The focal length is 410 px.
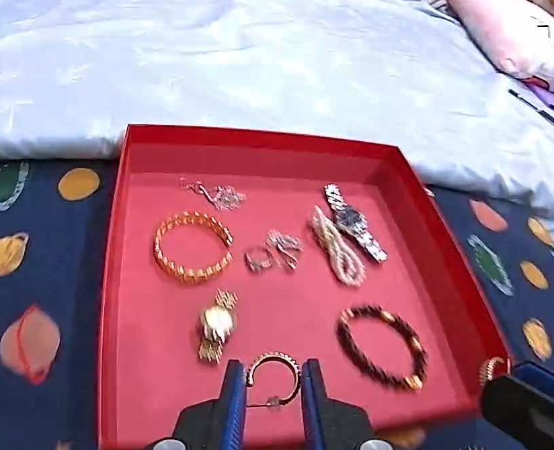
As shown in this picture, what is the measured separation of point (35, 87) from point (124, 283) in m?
0.229

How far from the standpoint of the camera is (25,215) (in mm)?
279

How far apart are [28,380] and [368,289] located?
242 millimetres

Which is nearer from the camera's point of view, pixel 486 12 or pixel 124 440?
pixel 124 440

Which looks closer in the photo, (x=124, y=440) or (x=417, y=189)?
(x=124, y=440)

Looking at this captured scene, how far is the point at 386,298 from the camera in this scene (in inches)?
11.81

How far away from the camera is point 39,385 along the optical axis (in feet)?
0.644

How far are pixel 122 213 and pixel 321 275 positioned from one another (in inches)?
5.91

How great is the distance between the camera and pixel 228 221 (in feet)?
1.044

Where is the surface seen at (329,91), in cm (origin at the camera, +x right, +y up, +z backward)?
(5.8, 15.1, -44.7)

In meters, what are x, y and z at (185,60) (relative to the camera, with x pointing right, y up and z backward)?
(-0.099, 0.182, -0.422)

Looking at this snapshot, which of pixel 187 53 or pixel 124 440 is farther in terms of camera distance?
pixel 187 53

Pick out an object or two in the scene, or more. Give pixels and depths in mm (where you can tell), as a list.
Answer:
- pale blue quilt (205, 50): 451 mm
- dark bead bracelet (381, 346)
- gold hoop earring (273, 369)
- gold bangle (193, 248)
- watch (353, 221): 335 mm
- red tray (138, 258): 274 mm

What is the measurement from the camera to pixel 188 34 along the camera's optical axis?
1.561 feet

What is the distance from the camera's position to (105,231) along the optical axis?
0.286 m

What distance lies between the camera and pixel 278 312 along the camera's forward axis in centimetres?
27.1

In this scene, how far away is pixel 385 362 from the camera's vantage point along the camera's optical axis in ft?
0.852

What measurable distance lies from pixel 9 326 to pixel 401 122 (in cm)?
42.2
